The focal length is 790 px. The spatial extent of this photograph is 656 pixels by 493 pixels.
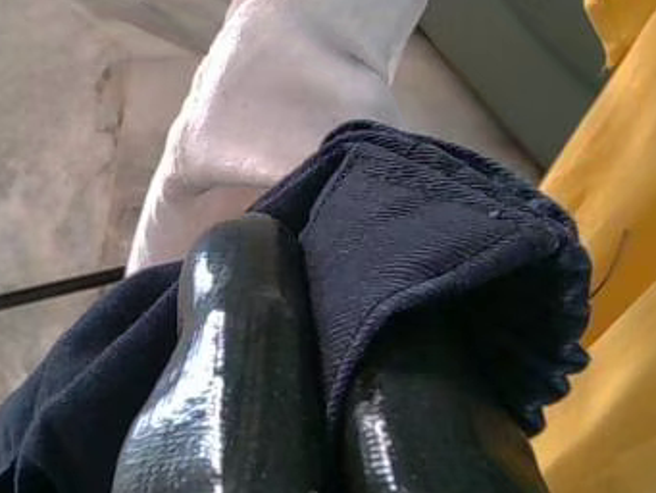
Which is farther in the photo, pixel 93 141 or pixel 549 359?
pixel 93 141

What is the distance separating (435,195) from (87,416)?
58 millimetres

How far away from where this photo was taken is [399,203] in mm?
79

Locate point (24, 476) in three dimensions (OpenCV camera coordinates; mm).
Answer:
(-43, 32, 107)

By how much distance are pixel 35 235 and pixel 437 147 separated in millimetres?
934

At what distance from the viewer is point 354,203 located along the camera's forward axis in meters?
0.085

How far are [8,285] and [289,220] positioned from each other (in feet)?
2.878

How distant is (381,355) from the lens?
0.063 meters

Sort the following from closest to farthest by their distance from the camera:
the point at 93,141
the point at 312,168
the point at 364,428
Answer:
the point at 364,428 → the point at 312,168 → the point at 93,141

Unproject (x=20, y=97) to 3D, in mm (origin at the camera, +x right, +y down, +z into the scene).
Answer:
(-441, -214, 1073)

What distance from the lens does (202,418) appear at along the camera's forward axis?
58 millimetres

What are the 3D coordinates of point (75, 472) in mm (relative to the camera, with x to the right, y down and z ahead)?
(-35, 31, 105)

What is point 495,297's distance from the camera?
0.070 meters

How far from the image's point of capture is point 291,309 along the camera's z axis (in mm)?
69

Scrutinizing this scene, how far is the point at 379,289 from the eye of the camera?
0.067m

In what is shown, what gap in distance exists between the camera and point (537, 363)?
2.77 inches

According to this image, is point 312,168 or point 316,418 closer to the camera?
point 316,418

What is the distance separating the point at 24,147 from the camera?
1.020 metres

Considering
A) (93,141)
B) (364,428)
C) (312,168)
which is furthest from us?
(93,141)

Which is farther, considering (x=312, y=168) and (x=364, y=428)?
(x=312, y=168)
